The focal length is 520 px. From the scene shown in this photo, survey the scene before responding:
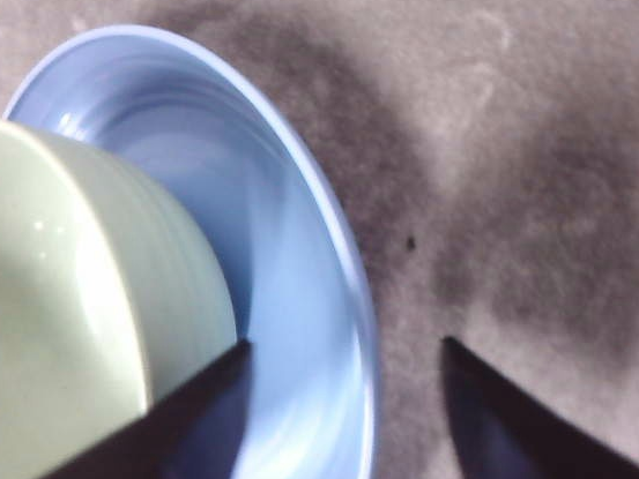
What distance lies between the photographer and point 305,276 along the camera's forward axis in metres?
0.156

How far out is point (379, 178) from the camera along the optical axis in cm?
14.3

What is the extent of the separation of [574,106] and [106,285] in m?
0.174

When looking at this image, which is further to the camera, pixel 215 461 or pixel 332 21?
pixel 332 21

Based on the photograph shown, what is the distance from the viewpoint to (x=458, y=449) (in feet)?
0.351

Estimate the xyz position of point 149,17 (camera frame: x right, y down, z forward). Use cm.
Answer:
(-6.0, -7.9, 18.8)

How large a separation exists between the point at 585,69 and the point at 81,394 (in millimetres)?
196

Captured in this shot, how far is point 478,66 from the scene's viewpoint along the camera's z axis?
12.5 cm

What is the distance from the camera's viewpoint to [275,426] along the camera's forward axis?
169 millimetres

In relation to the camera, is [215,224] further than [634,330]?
Yes

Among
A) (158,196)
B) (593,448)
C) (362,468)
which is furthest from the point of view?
(158,196)

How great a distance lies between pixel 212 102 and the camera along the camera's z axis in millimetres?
162

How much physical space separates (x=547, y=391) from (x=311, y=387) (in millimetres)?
68

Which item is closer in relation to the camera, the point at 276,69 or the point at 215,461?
the point at 215,461

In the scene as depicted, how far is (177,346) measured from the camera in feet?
0.429

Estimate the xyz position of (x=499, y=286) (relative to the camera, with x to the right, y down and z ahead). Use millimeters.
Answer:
(45, 12, 128)

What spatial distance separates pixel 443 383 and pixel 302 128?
0.274ft

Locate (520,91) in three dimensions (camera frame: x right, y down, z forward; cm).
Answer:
(4.7, -3.5, 12.0)

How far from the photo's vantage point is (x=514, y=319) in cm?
12.7

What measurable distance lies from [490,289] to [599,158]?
1.55 inches

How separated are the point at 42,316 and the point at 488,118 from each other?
177 mm

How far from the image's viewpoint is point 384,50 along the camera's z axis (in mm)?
138

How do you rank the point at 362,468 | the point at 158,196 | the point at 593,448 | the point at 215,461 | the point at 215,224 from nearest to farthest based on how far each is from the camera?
1. the point at 593,448
2. the point at 215,461
3. the point at 362,468
4. the point at 158,196
5. the point at 215,224
